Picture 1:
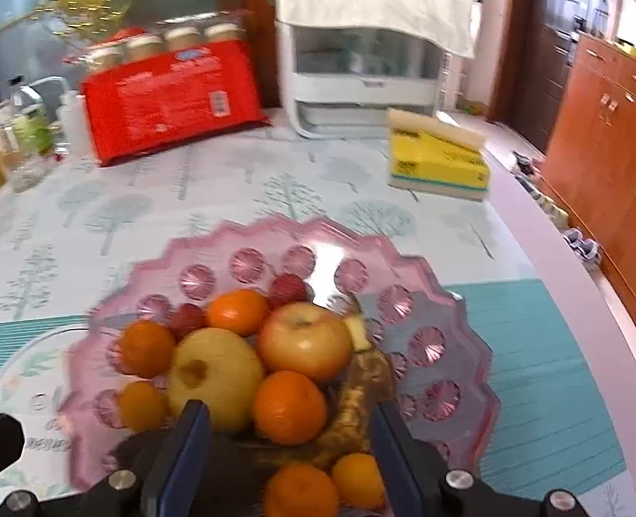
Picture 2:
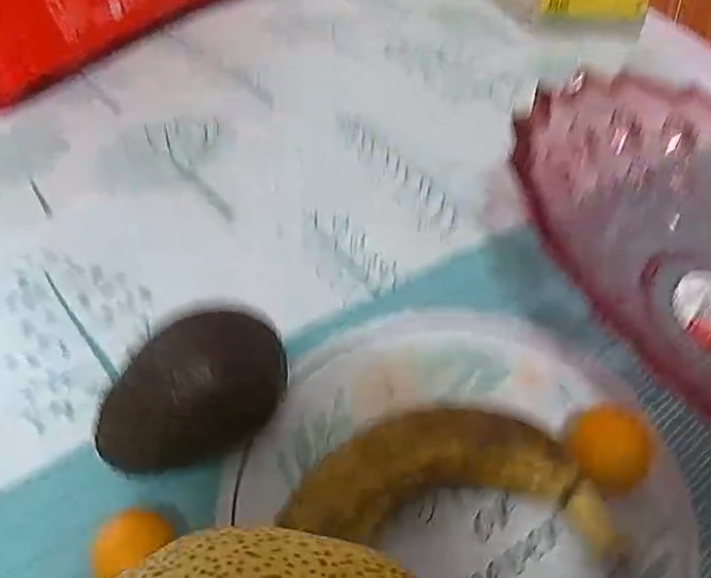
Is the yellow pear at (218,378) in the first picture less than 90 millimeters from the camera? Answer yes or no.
No
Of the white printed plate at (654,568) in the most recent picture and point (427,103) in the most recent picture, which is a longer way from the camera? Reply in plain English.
Out of the white printed plate at (654,568) in the most recent picture and point (427,103) in the most recent picture, the one further from the camera is point (427,103) in the most recent picture.
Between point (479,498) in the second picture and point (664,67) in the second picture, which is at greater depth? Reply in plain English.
Depth comparison of point (479,498) in the second picture and point (664,67) in the second picture: the farther is point (664,67) in the second picture.
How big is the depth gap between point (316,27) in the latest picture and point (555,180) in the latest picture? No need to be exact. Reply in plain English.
Along the optical axis, point (316,27) in the latest picture is offset behind point (555,180) in the latest picture by 212 millimeters.
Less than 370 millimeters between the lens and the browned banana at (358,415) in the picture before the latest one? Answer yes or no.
Yes
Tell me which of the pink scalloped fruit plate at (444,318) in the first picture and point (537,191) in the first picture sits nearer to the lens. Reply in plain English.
Between the pink scalloped fruit plate at (444,318) in the first picture and point (537,191) in the first picture, the lens is nearest to the pink scalloped fruit plate at (444,318) in the first picture.
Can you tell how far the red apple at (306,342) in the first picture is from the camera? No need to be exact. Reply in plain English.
Along the camera's viewing axis, the red apple at (306,342) in the first picture is 227 millimeters out.
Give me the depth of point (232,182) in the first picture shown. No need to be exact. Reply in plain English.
The distance from the camera to point (232,182) in the first picture shown comes out to 480 millimeters.
